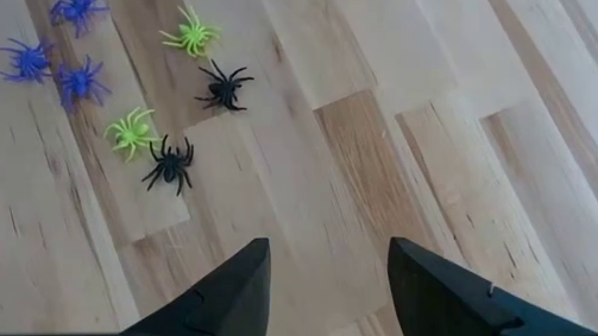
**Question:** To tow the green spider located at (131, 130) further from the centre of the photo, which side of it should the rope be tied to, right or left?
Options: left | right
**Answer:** left

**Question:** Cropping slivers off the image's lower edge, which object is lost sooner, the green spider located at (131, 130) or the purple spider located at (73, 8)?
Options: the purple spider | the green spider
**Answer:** the green spider

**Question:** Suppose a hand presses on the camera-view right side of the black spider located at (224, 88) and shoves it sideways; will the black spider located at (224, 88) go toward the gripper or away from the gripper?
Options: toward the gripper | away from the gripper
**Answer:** away from the gripper

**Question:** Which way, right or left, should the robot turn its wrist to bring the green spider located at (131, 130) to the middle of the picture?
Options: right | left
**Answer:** left

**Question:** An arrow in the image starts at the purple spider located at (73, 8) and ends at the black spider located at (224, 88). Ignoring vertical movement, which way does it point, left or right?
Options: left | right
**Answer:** right

